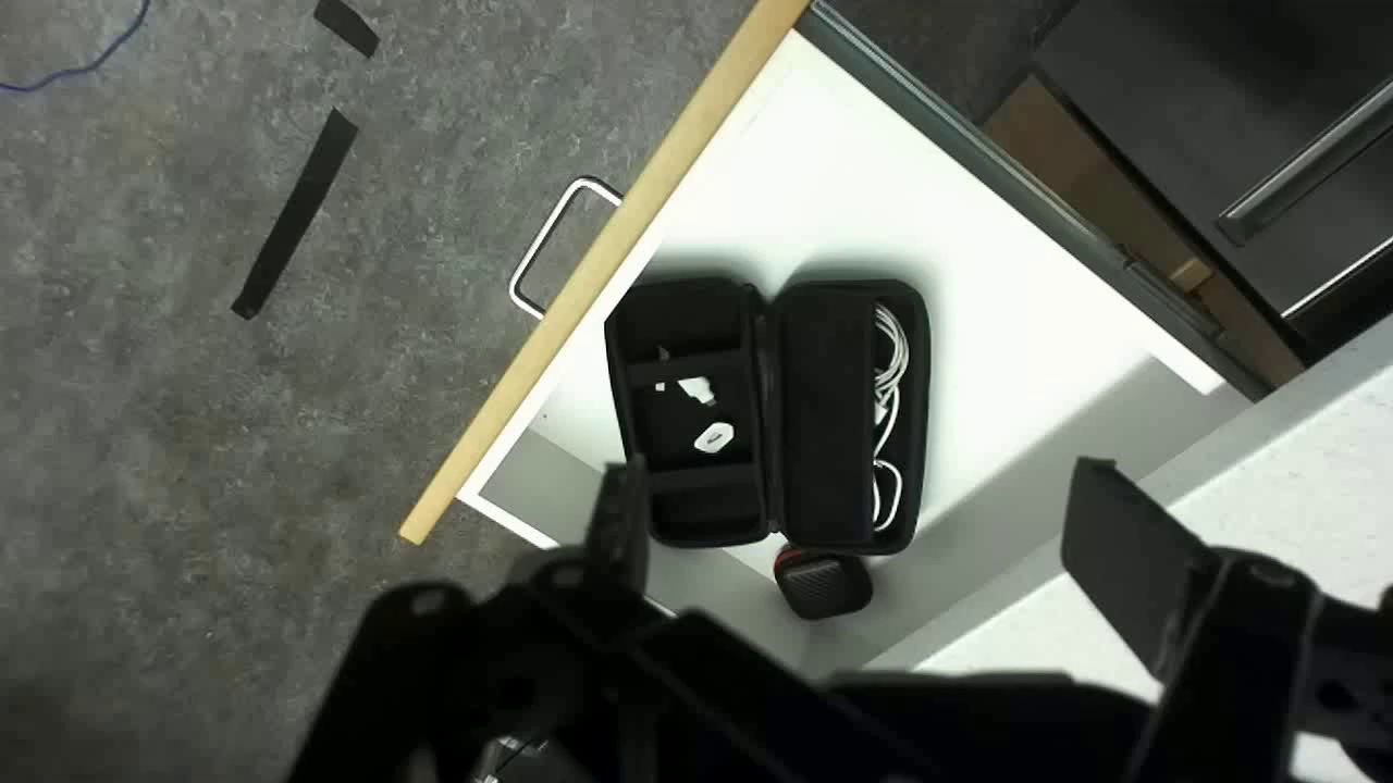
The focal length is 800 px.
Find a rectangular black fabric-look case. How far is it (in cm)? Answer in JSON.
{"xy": [790, 355], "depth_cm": 55.4}
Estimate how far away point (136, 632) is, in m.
2.071
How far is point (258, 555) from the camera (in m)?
1.834
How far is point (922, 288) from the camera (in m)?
0.546
